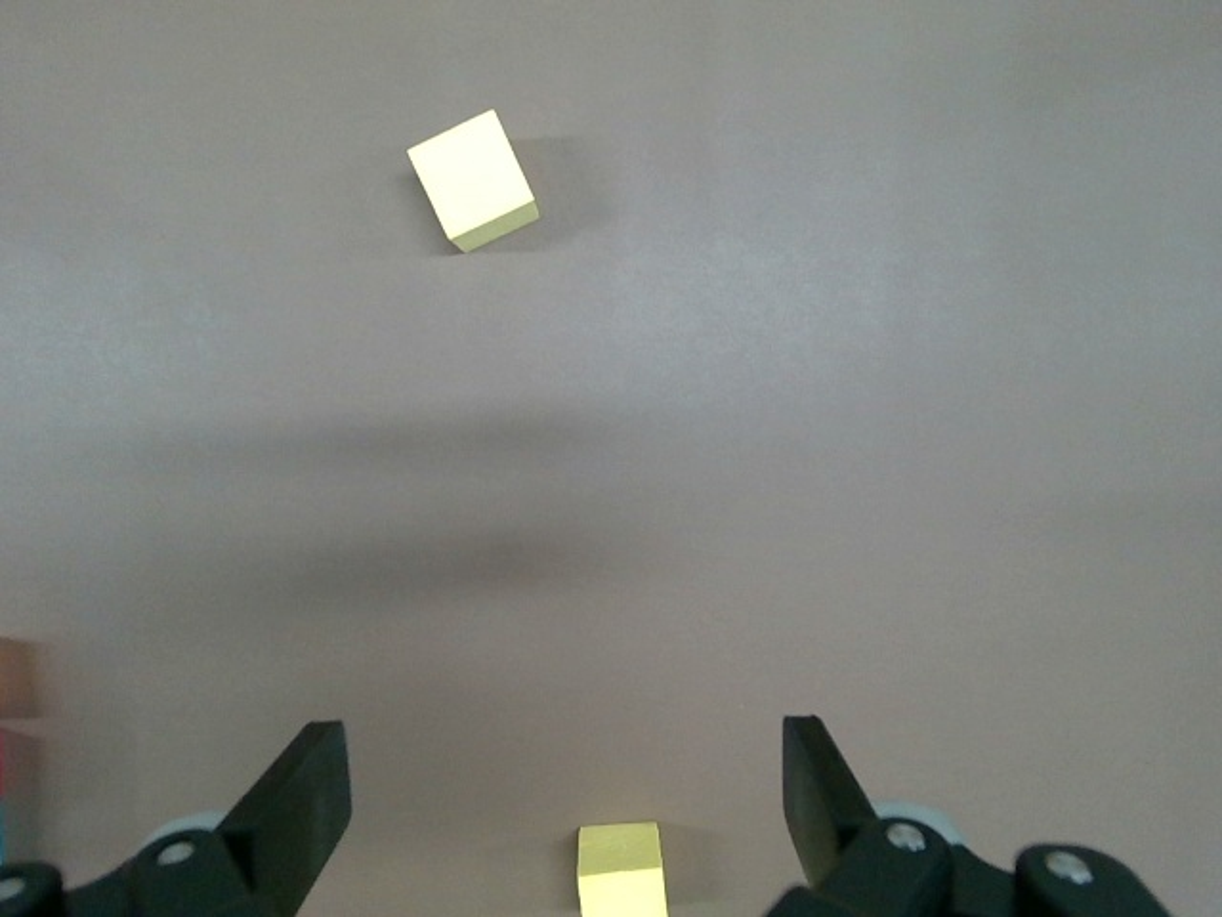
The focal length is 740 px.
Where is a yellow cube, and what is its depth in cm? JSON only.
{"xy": [468, 170], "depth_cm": 46.1}
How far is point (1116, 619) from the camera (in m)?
0.569
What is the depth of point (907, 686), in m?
0.575
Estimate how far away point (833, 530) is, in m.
0.557
